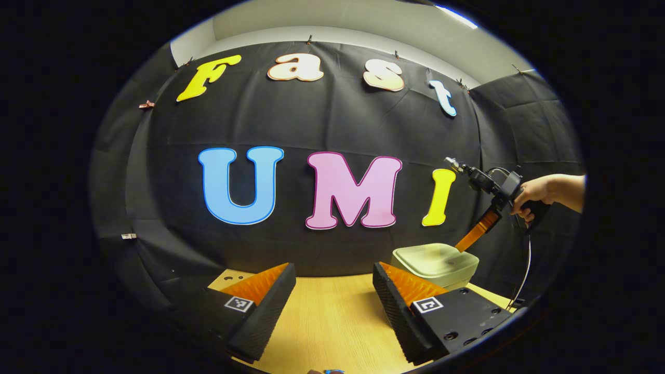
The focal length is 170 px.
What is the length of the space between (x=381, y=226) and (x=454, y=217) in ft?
1.44

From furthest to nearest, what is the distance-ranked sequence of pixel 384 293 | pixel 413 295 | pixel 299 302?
pixel 299 302 → pixel 384 293 → pixel 413 295

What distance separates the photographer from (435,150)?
2.100 feet

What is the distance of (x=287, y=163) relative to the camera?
545 millimetres

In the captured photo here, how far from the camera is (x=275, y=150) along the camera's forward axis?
52.4 cm

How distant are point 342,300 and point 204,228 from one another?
63.4 cm

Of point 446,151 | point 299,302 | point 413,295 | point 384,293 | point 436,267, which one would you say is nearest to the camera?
point 413,295

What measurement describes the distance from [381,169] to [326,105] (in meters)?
0.34

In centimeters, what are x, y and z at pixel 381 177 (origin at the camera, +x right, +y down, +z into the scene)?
(17.8, -6.1, 60.6)

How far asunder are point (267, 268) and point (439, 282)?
63.3 cm

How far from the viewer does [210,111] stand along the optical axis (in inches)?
17.97

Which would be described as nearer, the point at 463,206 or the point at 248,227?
the point at 248,227

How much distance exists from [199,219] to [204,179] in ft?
0.64

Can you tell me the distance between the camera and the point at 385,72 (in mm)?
580

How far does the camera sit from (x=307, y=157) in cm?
55.5

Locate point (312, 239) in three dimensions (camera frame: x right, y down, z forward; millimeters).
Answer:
(-82, 205, 598)

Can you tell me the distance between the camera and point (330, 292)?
0.56 meters

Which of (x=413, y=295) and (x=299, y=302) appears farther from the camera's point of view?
(x=299, y=302)

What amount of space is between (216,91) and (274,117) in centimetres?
35.0

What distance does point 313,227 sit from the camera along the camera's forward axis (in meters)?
0.58

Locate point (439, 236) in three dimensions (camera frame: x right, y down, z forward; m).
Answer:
(0.518, 0.249, 0.678)

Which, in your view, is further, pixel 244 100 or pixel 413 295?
pixel 244 100

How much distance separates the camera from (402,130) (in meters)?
0.62
